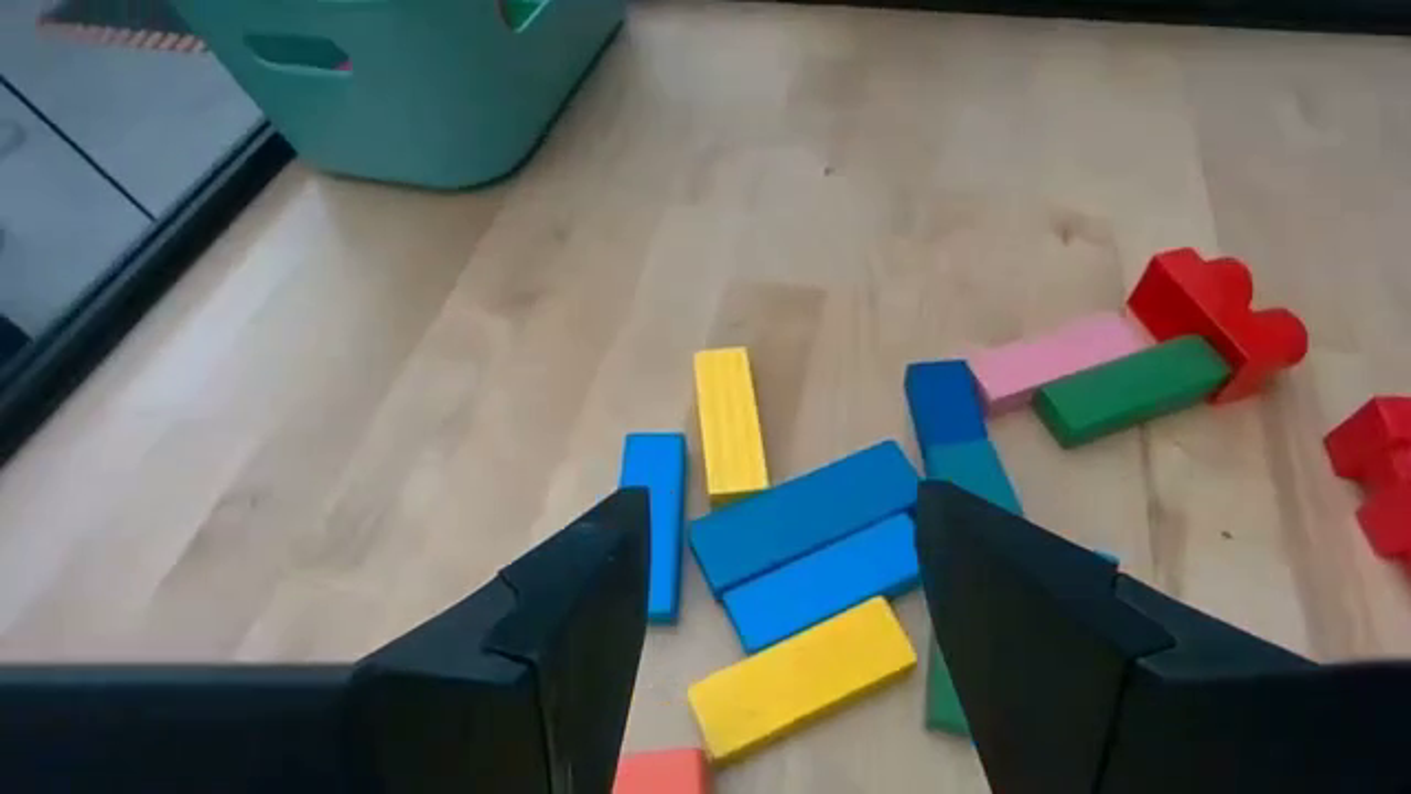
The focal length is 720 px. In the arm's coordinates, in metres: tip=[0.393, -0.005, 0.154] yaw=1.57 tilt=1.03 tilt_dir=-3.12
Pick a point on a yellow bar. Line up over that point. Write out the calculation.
Yellow bar: pixel (801, 680)
Spot straight below the gripper: (763, 765)
Offset right in the picture ≈ 0.013 m
Offset up in the picture ≈ 0.022 m
Picture right, in the arm's axes = (cos(yaw), sin(yaw)) = (cos(1.57), sin(1.57)) = (0.001, 1.000)
Picture up, in the arm's axes = (-sin(yaw), cos(yaw)) = (-1.000, 0.001)
Move = offset right × picture right + offset up × picture up = 0.013 × (0.001, 1.000) + 0.022 × (-1.000, 0.001) = (-0.022, 0.013) m
Goal = tip + move = (0.393, -0.005) + (-0.022, 0.013) = (0.371, 0.008) m
Distance to move = √((-0.022)² + 0.013²) = 0.026 m
Already lined up (within 0.02 m)? 0.026 ≥ 0.02, so no
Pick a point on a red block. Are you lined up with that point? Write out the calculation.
Red block: pixel (1193, 296)
Spot straight below the gripper: (763, 765)
Offset right in the picture ≈ 0.185 m
Offset up in the picture ≈ 0.167 m
Picture right, in the arm's axes = (cos(yaw), sin(yaw)) = (cos(1.57), sin(1.57)) = (0.001, 1.000)
Picture up, in the arm's axes = (-sin(yaw), cos(yaw)) = (-1.000, 0.001)
Move = offset right × picture right + offset up × picture up = 0.185 × (0.001, 1.000) + 0.167 × (-1.000, 0.001) = (-0.167, 0.185) m
Goal = tip + move = (0.393, -0.005) + (-0.167, 0.185) = (0.226, 0.180) m
Distance to move = √((-0.167)² + 0.185²) = 0.249 m
Lined up (within 0.02 m)? 0.249 ≥ 0.02, so no
